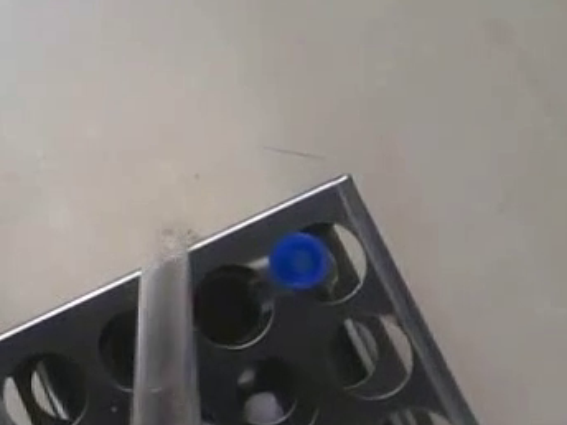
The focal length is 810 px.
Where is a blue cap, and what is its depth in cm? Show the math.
Location: (300, 262)
Edge pixels: (269, 261), (330, 261)
Span in the image = 330 - 269 = 61 px
Physical span ~ 1.3 cm
Depth = focal length * physical span / span in the image = 810 * 1.3 / 61 = 17.3 cm
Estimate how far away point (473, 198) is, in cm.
29.1
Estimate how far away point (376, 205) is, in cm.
29.1
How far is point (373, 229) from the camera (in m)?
0.205
